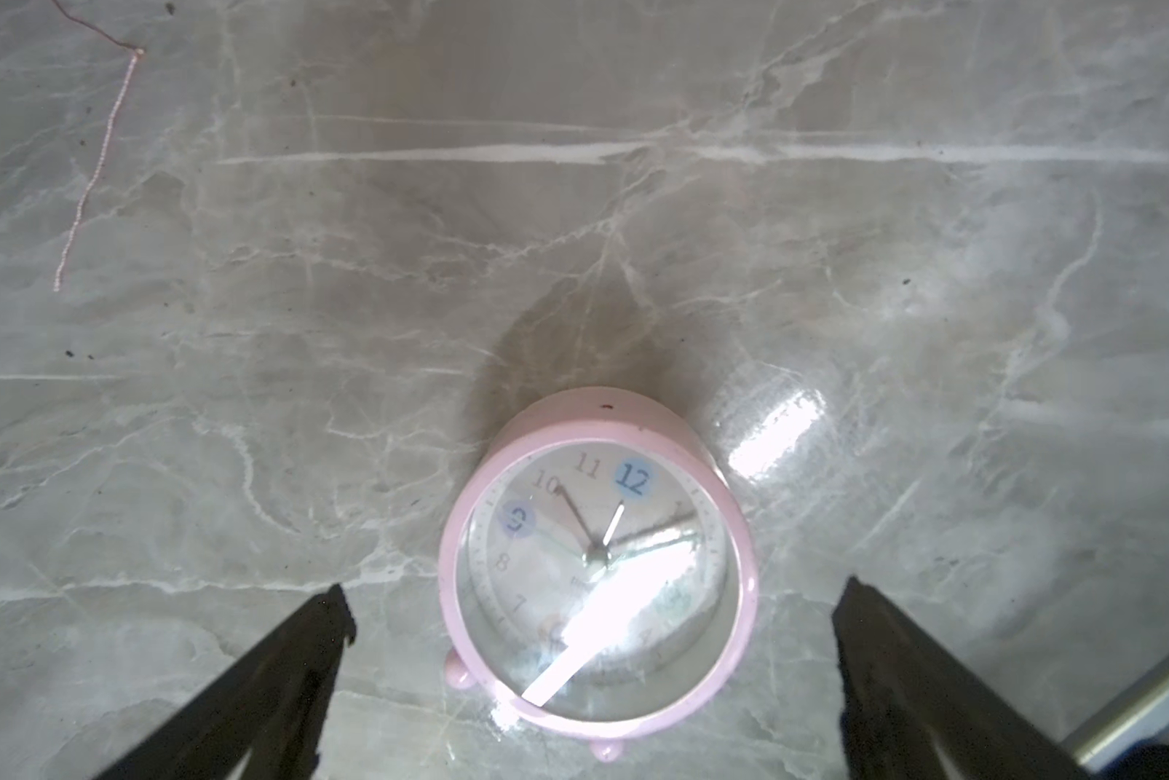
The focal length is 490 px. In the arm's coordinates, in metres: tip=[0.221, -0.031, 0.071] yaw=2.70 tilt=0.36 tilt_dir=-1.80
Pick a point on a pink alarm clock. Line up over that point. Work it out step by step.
Pink alarm clock: at (595, 559)
Where the gripper would land: (594, 514)
Offset right in the picture ~ -0.001 m
Offset up in the picture ~ -0.013 m
Picture right, in the arm's axes = (cos(yaw), sin(yaw)) = (cos(2.70), sin(2.70)) = (-0.904, 0.427)
Picture up, in the arm's axes = (-sin(yaw), cos(yaw)) = (-0.427, -0.904)
Move = offset right * picture right + offset up * picture up = -0.001 * (-0.904, 0.427) + (-0.013) * (-0.427, -0.904) = (0.006, 0.011) m
Target = tip + move = (0.221, -0.031) + (0.006, 0.011) = (0.227, -0.020) m
Distance to move = sqrt(0.006**2 + 0.011**2) = 0.013 m
Lined up before moving (within 0.02 m)? 0.013 < 0.02, so yes
